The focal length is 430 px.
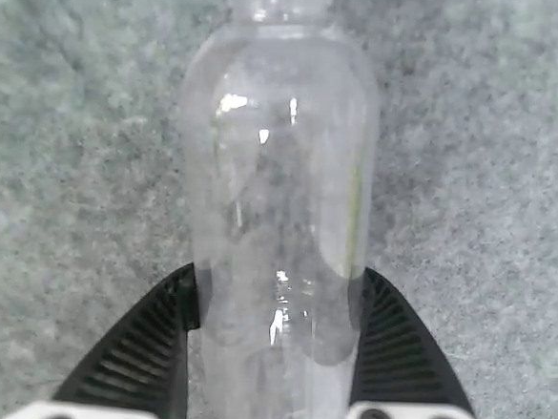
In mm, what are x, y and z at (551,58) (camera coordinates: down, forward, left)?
(-50, 142, -90)

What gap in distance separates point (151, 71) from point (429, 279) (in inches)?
4.48

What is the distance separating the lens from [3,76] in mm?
119

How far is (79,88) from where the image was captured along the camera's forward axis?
0.12 metres

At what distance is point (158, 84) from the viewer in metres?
0.12

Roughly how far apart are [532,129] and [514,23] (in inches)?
1.38

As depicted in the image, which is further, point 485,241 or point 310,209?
point 485,241

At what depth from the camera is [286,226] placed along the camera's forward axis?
124mm

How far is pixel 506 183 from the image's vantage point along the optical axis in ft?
0.49

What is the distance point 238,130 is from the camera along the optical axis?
116 millimetres

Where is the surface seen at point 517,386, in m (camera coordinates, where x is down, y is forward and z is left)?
(0.068, 0.166, -0.092)

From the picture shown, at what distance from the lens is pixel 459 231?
0.15m

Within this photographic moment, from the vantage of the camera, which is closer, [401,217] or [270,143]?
[270,143]

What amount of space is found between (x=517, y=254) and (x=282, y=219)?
0.298ft

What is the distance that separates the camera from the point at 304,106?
11.6 centimetres

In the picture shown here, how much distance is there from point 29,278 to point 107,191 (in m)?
0.04

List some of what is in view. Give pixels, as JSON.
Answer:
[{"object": "clear bottle", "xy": [279, 170]}]

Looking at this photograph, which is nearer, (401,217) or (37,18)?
(37,18)
